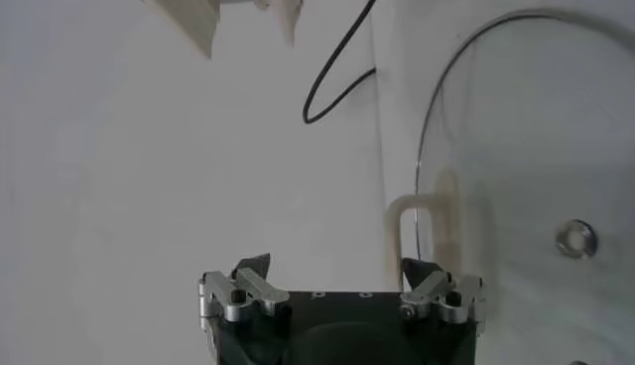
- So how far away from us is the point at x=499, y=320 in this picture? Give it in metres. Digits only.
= 0.199
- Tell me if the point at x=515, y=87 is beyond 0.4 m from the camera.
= No
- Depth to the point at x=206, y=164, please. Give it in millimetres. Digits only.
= 524
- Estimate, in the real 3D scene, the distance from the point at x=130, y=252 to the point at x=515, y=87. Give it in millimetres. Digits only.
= 566
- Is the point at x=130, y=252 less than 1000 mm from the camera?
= Yes
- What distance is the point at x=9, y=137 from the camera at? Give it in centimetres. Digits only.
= 52.0
